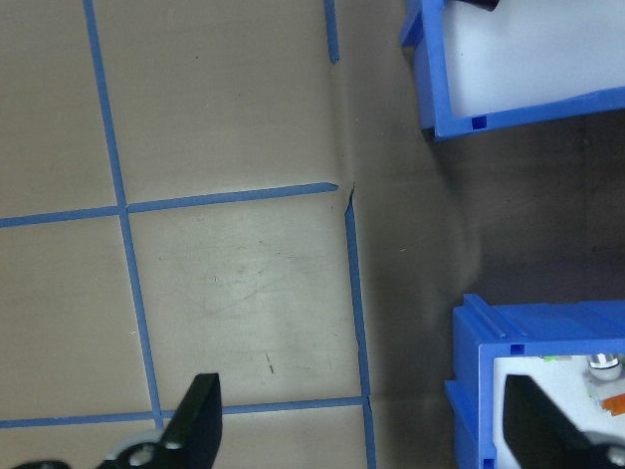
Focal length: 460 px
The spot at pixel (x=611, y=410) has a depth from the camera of 16.6in.
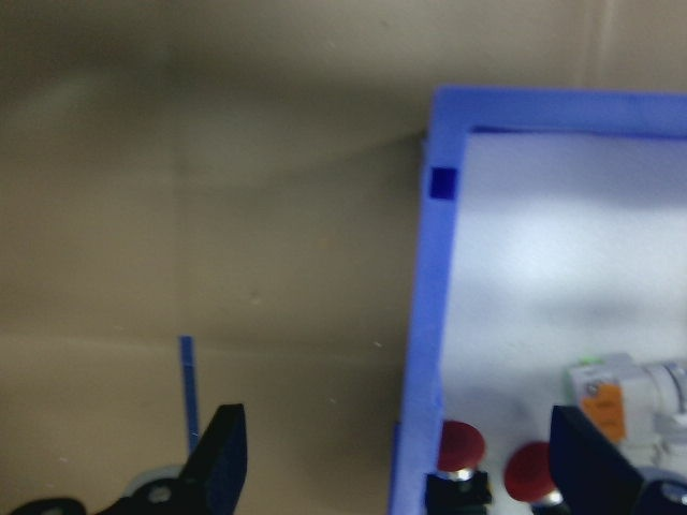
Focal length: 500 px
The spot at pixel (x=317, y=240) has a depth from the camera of 12.0in.
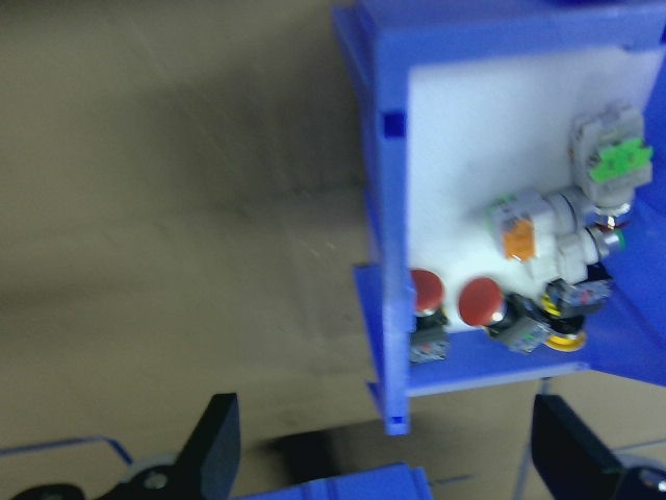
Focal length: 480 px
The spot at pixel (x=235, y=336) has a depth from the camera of 14.1in.
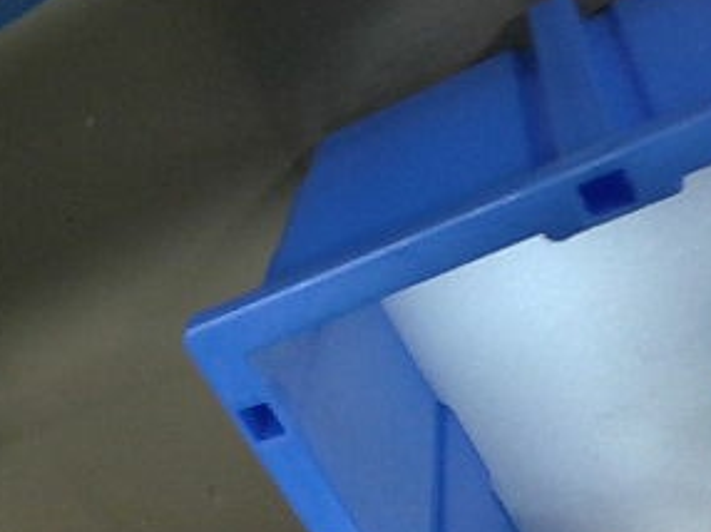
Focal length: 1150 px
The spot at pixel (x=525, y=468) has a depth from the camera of 16.4in.
